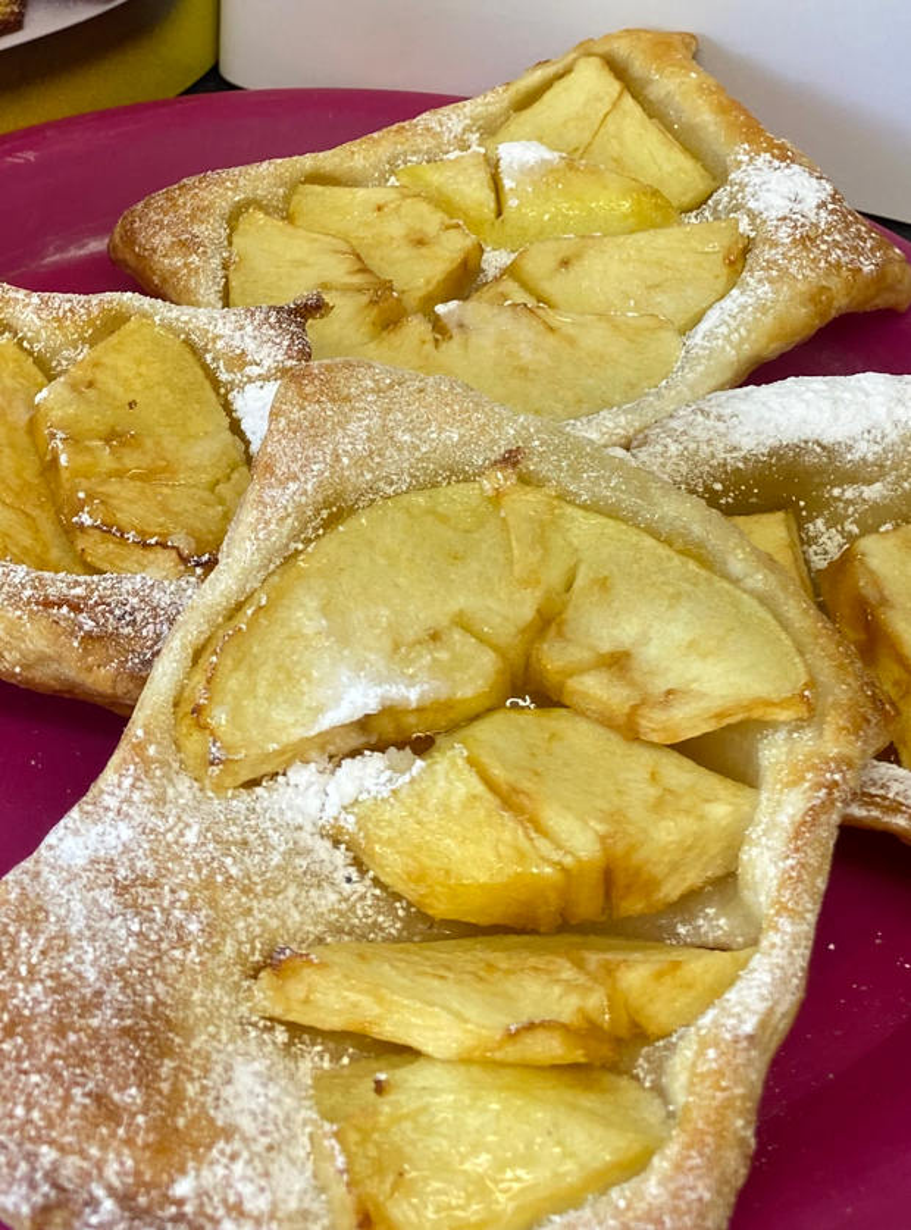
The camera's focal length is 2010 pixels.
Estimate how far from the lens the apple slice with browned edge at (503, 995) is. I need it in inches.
7.4 inches or so.
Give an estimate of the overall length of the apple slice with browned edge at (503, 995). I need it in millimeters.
Looks like 45 millimeters.
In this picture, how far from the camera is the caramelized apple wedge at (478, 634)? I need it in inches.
The caramelized apple wedge at (478, 634) sits about 8.4 inches away.
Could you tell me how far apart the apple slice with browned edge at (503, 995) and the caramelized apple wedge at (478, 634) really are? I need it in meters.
My estimate is 0.042 meters.
